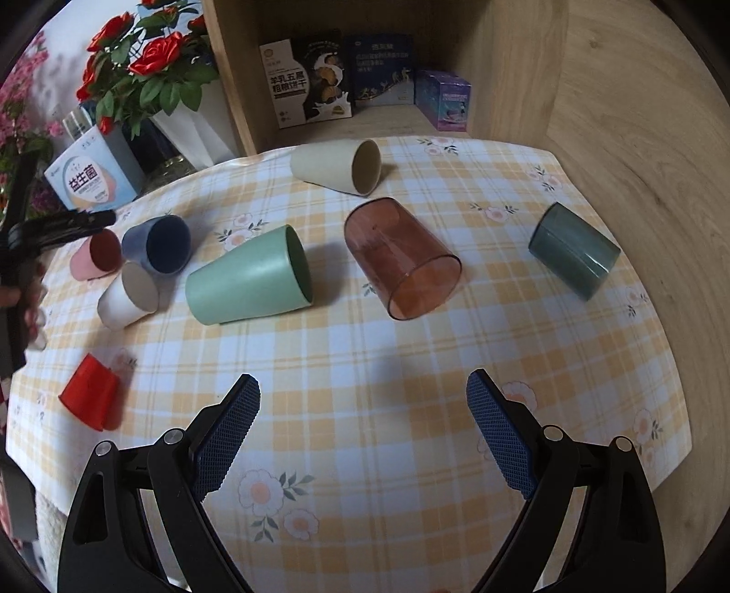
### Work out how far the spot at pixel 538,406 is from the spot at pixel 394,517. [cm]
14.2 centimeters

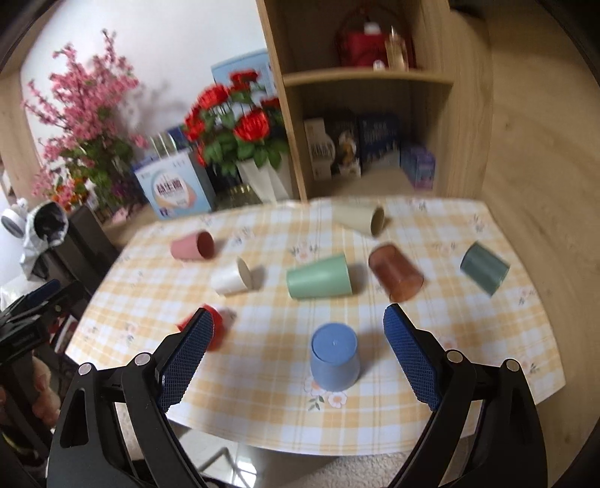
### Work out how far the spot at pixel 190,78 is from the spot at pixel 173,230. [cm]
64.2 centimeters

